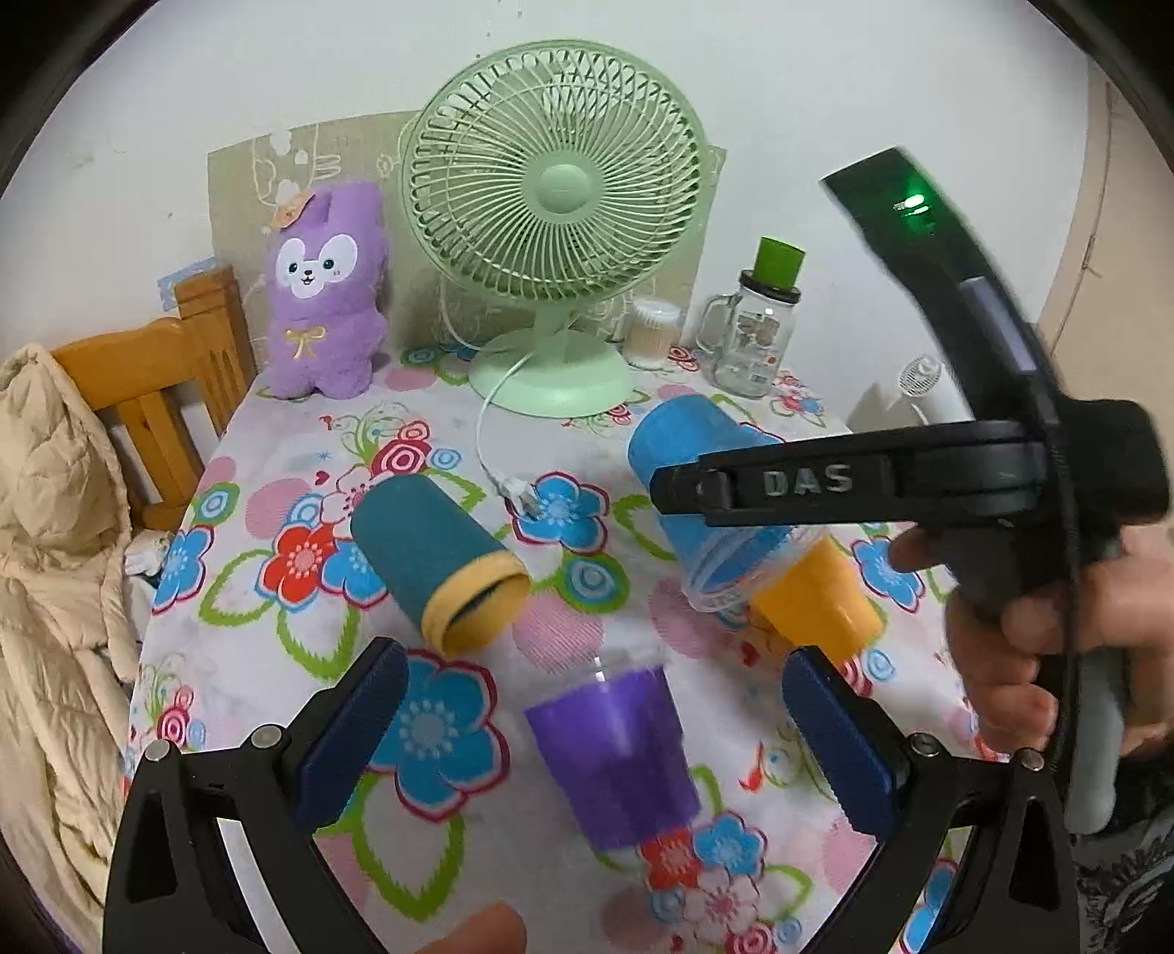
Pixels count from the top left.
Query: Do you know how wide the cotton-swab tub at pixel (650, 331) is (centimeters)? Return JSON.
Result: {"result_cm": 5.8}
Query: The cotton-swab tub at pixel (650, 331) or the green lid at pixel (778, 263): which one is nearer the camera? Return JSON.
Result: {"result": "green lid"}
